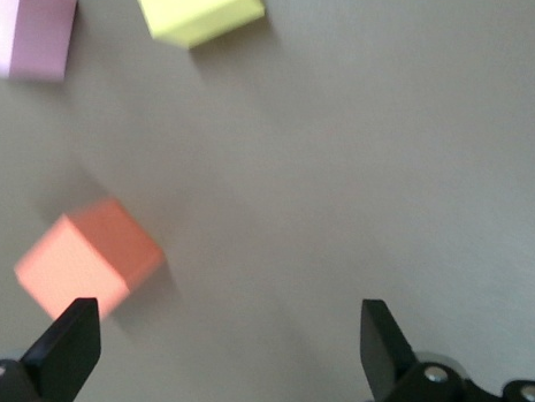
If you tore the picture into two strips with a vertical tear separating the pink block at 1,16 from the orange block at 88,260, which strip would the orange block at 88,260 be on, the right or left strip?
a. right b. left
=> a.
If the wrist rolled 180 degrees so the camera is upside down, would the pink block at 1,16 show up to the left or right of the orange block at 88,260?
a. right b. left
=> a.
